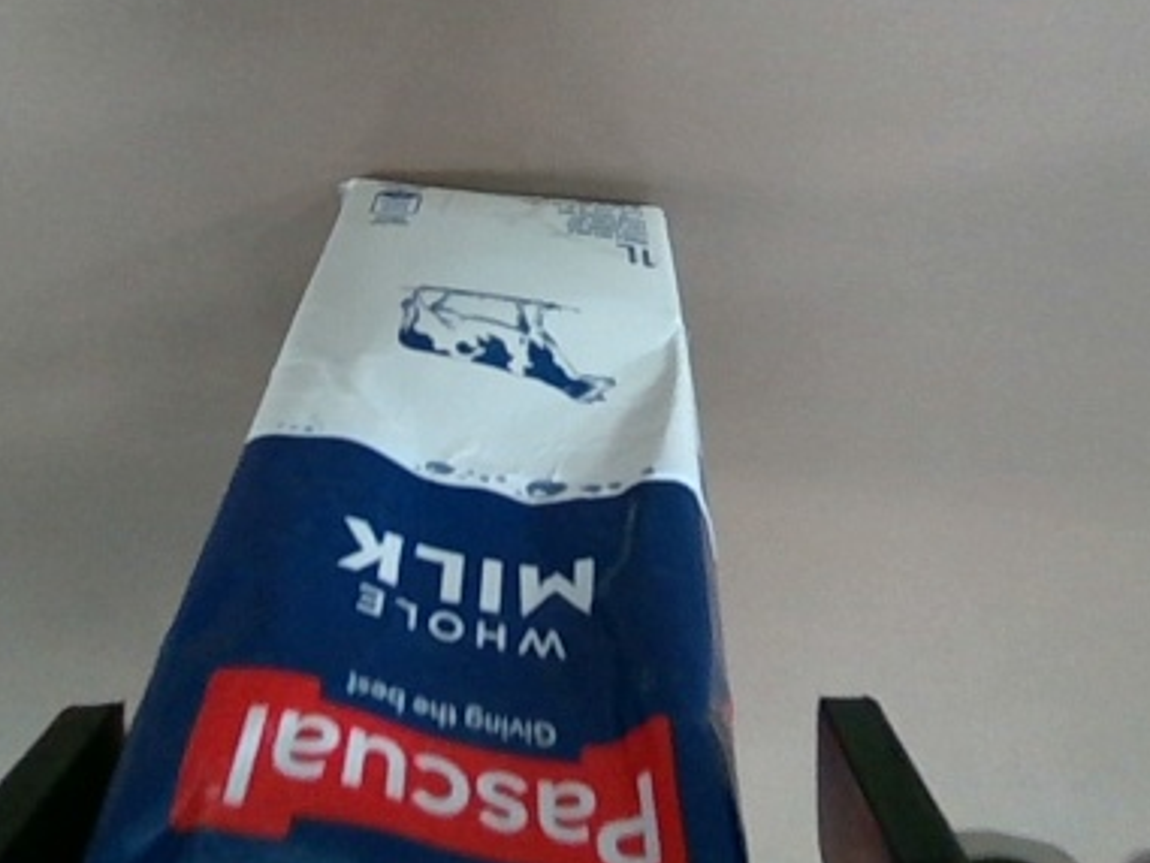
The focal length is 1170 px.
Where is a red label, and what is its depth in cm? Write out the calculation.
Position in the image: (279, 755)
Edges: (188, 754), (677, 812)
Size in the image = √((677 − 188)² + (812 − 754)²) = 492 px
Real size ≈ 5.1 cm
Distance from the camera = focal length × real size / size in the image = 1170 × 5.1 / 492 = 12.1 cm
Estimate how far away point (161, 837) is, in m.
0.111
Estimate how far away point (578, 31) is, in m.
0.254
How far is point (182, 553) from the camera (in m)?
0.318
